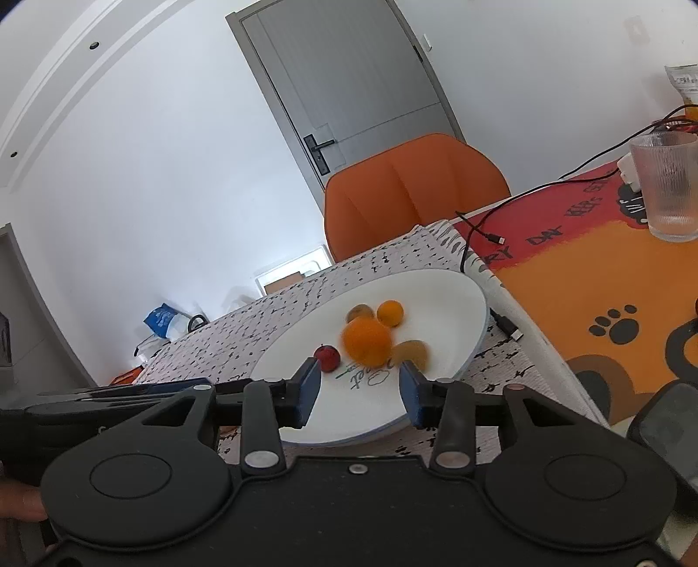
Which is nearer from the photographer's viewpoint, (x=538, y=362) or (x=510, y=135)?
(x=538, y=362)

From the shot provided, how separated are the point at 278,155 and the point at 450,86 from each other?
990mm

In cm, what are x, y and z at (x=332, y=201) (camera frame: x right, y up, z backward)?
(-6.6, 21.6, -79.3)

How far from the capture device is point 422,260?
17.19 inches

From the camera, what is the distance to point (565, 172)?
0.830 m

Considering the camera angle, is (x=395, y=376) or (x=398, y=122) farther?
(x=398, y=122)

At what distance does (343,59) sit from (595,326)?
5.890 ft

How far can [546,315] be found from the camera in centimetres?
23.5

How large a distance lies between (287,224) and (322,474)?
1.825m

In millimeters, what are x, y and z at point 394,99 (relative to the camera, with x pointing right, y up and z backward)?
(190, 1010, -1532)

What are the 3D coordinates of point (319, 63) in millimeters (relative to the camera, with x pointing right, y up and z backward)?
(-216, 1215, -1448)

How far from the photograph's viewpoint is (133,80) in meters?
1.383

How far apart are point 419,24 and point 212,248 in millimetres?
1734

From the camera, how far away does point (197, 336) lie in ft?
1.993

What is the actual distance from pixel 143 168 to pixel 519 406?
2.225 metres

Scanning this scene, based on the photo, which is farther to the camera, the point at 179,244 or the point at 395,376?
the point at 179,244

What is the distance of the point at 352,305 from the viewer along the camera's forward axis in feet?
1.106

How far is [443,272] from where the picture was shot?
28.4cm

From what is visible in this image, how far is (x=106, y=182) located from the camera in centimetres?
161.9

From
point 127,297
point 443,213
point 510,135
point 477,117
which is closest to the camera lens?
point 443,213

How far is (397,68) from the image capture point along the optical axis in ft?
4.802

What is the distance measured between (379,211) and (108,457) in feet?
2.634

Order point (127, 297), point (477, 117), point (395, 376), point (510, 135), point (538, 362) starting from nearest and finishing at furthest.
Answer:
point (538, 362)
point (395, 376)
point (510, 135)
point (477, 117)
point (127, 297)
